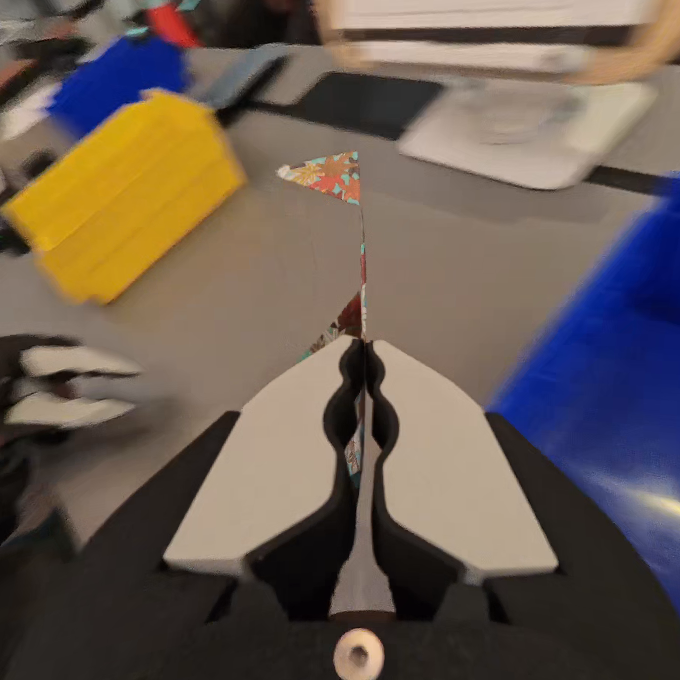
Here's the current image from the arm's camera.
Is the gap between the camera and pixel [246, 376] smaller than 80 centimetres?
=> Yep
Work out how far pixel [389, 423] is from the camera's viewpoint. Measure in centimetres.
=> Approximately 9.1 centimetres
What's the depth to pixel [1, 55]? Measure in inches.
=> Approximately 71.3 inches
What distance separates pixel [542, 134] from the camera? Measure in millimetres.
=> Approximately 449 millimetres
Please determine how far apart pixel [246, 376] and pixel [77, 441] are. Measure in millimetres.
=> Approximately 220 millimetres
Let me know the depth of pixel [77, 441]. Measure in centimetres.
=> Approximately 47.2 centimetres
